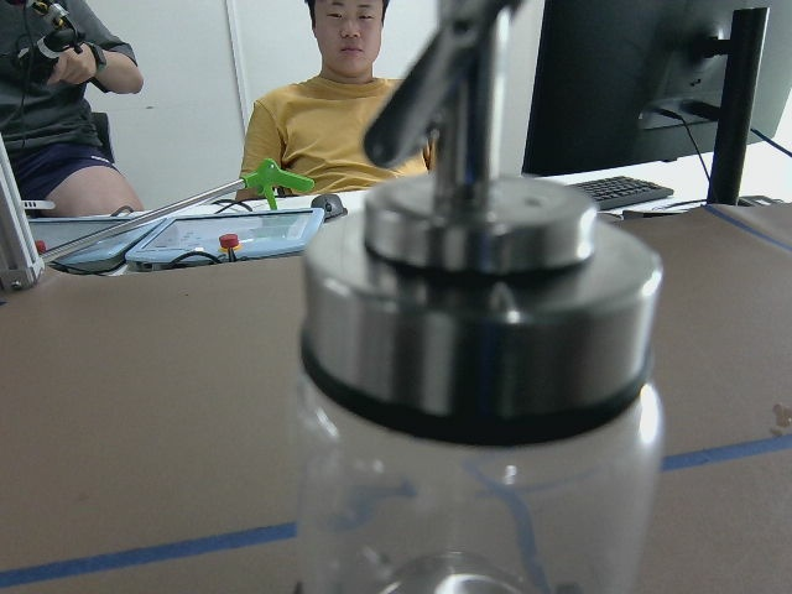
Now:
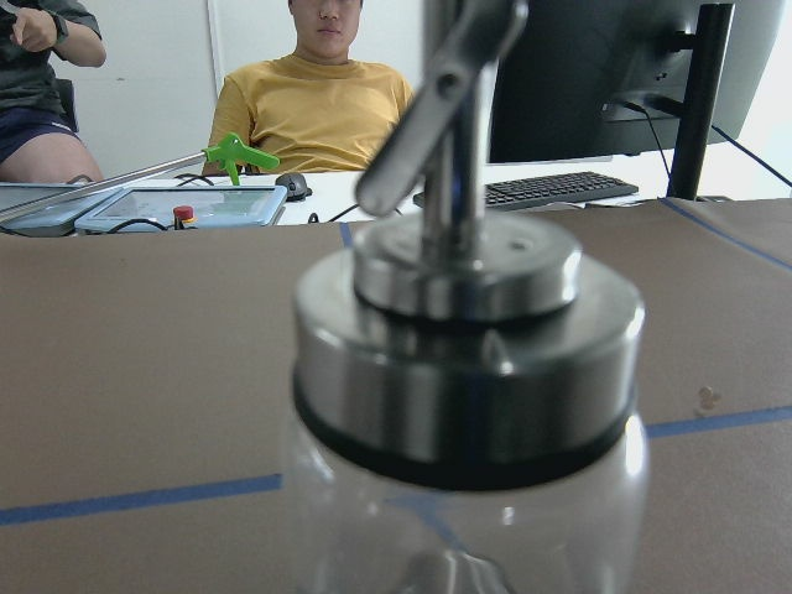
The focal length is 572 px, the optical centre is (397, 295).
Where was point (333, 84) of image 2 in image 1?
[360, 103]
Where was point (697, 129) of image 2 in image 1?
[736, 132]
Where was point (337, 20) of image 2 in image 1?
[358, 38]
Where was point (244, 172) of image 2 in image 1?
[278, 195]
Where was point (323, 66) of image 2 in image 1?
[349, 85]
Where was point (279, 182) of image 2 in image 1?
[315, 204]
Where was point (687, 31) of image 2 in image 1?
[720, 37]
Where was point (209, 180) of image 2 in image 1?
[247, 204]
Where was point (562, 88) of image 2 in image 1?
[598, 100]
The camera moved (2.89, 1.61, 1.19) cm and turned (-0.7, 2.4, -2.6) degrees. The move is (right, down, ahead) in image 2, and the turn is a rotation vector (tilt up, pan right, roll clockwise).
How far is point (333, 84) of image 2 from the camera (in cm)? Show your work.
Same point in image 1: (360, 103)
Lens distortion: small
Without the rotation = (360, 103) rotated by (0.7, -2.4, 2.6) degrees = (345, 93)
Disparity in x = 345 − 333 = 12 px
Pixels from centre = 345 − 397 = -52 px
Depth = (focal length × move right − pixels from centre × move ahead) / disparity = (572 × 2.89 − (-52) × 1.19) / 12 = (1653.08 − (-61.88)) / 12 = 1714.96 / 12 = 142.9 cm
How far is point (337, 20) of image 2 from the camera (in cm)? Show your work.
Same point in image 1: (358, 38)
Lens distortion: small
Without the rotation = (358, 38) rotated by (0.7, -2.4, 2.6) degrees = (346, 27)
Disparity in x = 346 − 337 = 9 px, too small to triangulate
Estimated depth ≈ 143.0 cm
